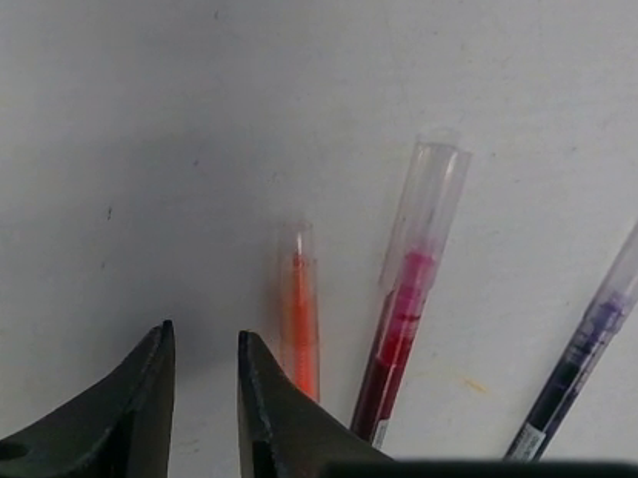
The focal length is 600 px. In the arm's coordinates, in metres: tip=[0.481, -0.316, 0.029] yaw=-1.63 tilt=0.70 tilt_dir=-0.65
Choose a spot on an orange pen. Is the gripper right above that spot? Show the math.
Orange pen: at (300, 311)
Where the gripper would land: (194, 329)
Error right in the image: about 0.029 m
Error up in the image: about 0.002 m
Image right, in the arm's axes = (cos(yaw), sin(yaw)) = (cos(-1.63), sin(-1.63)) = (-0.059, -0.998)
Image up, in the arm's axes = (-sin(yaw), cos(yaw)) = (0.998, -0.059)
Move = error right * image right + error up * image up = 0.029 * (-0.059, -0.998) + 0.002 * (0.998, -0.059) = (0.000, -0.029) m
Goal = tip + move = (0.481, -0.316) + (0.000, -0.029) = (0.481, -0.345) m
Length of the move = sqrt(0.000^2 + (-0.029)^2) = 0.029 m
Lined up (within 0.02 m)? 0.029 >= 0.02, so no
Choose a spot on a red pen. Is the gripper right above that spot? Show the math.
Red pen: at (402, 325)
Where the gripper would land: (194, 329)
Error right in the image: about 0.061 m
Error up in the image: about -0.006 m
Image right, in the arm's axes = (cos(yaw), sin(yaw)) = (cos(-1.63), sin(-1.63)) = (-0.059, -0.998)
Image up, in the arm's axes = (-sin(yaw), cos(yaw)) = (0.998, -0.059)
Move = error right * image right + error up * image up = 0.061 * (-0.059, -0.998) + (-0.006) * (0.998, -0.059) = (-0.010, -0.061) m
Goal = tip + move = (0.481, -0.316) + (-0.010, -0.061) = (0.471, -0.377) m
Length of the move = sqrt((-0.010)^2 + (-0.061)^2) = 0.062 m
Lined up (within 0.02 m)? 0.062 >= 0.02, so no
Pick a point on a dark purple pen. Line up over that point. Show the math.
Dark purple pen: at (580, 360)
Where the gripper would land: (194, 329)
Error right in the image: about 0.146 m
Error up in the image: about -0.034 m
Image right, in the arm's axes = (cos(yaw), sin(yaw)) = (cos(-1.63), sin(-1.63)) = (-0.059, -0.998)
Image up, in the arm's axes = (-sin(yaw), cos(yaw)) = (0.998, -0.059)
Move = error right * image right + error up * image up = 0.146 * (-0.059, -0.998) + (-0.034) * (0.998, -0.059) = (-0.043, -0.144) m
Goal = tip + move = (0.481, -0.316) + (-0.043, -0.144) = (0.438, -0.460) m
Length of the move = sqrt((-0.043)^2 + (-0.144)^2) = 0.150 m
Lined up to begin with (within 0.02 m)? 0.150 >= 0.02, so no
